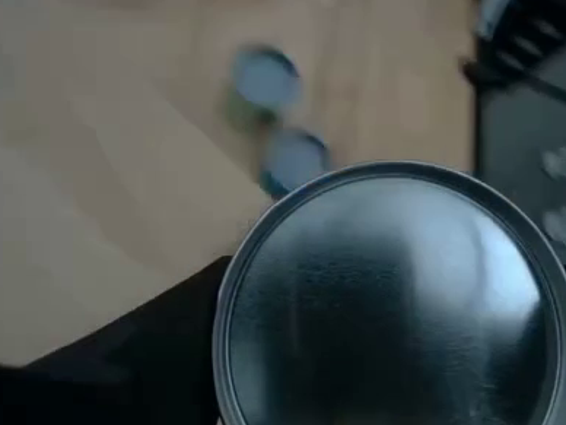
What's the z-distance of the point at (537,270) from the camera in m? 0.081
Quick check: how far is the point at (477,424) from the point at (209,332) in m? 0.048
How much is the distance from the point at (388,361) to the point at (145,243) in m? 0.211
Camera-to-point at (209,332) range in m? 0.085
